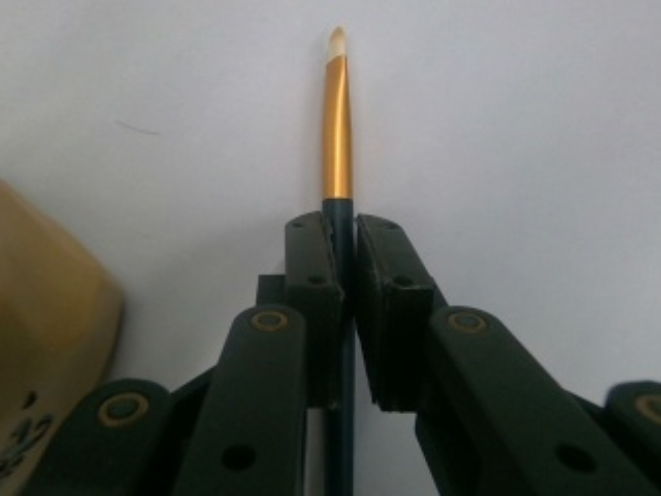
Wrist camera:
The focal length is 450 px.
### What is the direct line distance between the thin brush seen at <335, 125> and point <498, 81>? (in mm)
48 mm

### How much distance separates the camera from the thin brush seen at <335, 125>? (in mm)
111 mm

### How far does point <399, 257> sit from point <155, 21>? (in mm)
89 mm

